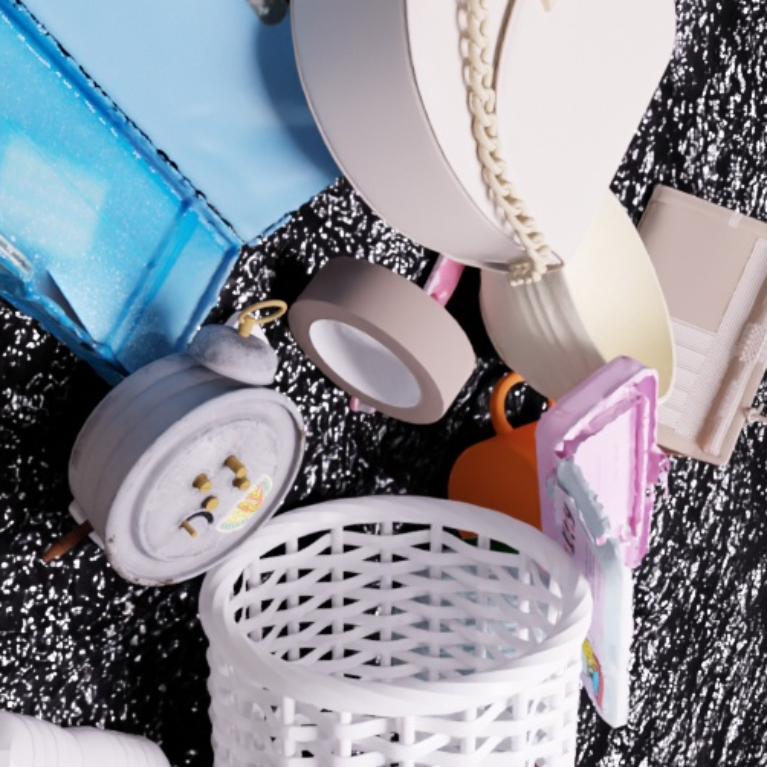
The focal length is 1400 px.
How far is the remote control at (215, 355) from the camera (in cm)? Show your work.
Edges: (62, 537), (278, 357)
Physical span across the view ~ 13.4 cm
Span in the image = sqrt((278 - 62)**2 + (537 - 357)**2) = 281 px
Depth = focal length * physical span / span in the image = 1400 * 13.4 / 281 = 66.8 cm
